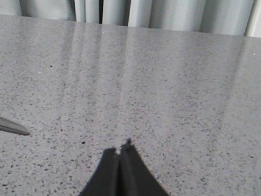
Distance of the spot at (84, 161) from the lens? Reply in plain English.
Depth: 23.8 centimetres.

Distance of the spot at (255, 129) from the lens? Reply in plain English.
Depth: 31.2 centimetres.

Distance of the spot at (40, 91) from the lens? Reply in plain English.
Depth: 33.1 centimetres.

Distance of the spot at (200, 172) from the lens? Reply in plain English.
Depth: 24.3 centimetres.

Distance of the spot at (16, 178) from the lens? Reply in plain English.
Depth: 21.3 centimetres.

